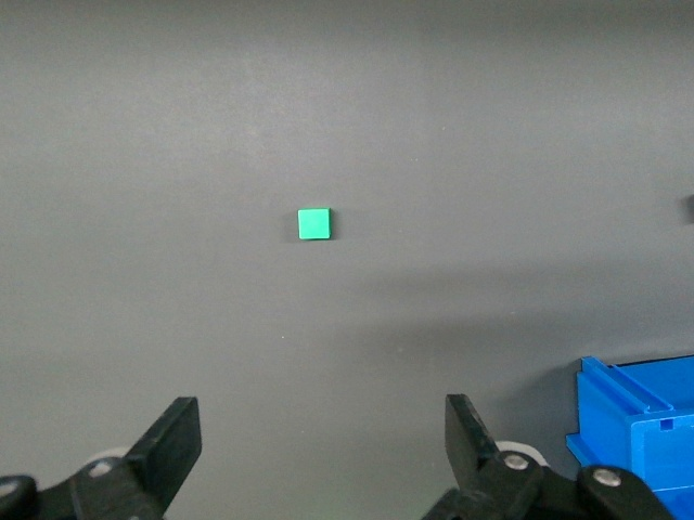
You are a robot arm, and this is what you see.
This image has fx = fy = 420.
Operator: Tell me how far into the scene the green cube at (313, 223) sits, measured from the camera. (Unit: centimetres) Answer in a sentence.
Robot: From the lens, the green cube at (313, 223) is about 50.5 centimeters away.
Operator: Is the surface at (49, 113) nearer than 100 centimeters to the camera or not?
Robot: yes
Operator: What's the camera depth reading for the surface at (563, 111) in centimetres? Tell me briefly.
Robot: The surface at (563, 111) sits 50.8 centimeters from the camera.
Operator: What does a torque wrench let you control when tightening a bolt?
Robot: How much torque is applied
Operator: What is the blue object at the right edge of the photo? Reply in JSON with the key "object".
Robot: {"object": "plastic bin"}
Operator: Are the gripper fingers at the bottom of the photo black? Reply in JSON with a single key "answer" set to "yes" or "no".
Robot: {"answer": "yes"}
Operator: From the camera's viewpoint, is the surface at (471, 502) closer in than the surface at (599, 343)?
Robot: yes
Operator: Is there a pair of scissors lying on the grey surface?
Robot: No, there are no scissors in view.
